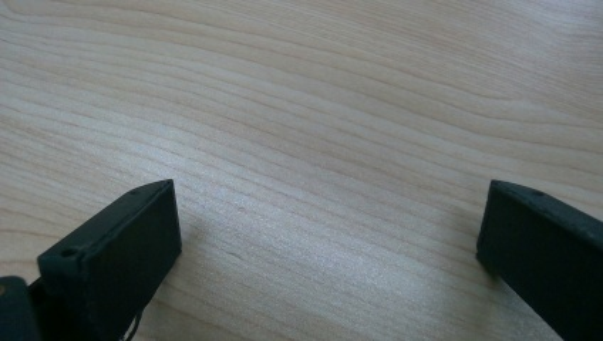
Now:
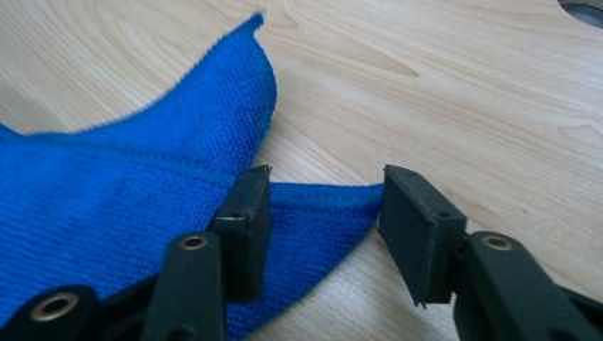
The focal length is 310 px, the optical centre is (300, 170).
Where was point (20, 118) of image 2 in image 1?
out of view
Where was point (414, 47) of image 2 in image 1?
out of view
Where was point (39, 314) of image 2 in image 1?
on the gripper
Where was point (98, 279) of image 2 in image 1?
out of view
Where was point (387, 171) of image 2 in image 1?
on the gripper
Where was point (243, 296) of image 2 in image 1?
on the gripper
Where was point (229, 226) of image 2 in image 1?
on the gripper
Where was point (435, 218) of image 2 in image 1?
on the gripper
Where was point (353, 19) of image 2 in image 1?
out of view
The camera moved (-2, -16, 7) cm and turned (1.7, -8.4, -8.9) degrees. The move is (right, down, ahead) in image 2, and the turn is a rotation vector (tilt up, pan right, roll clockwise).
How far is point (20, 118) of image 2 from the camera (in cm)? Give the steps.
Match in image 1: out of view, so can't triangulate
Depth by eye ≈ 15.3 cm
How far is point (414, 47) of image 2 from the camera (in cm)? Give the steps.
Match in image 1: out of view, so can't triangulate
Depth by eye ≈ 15.9 cm
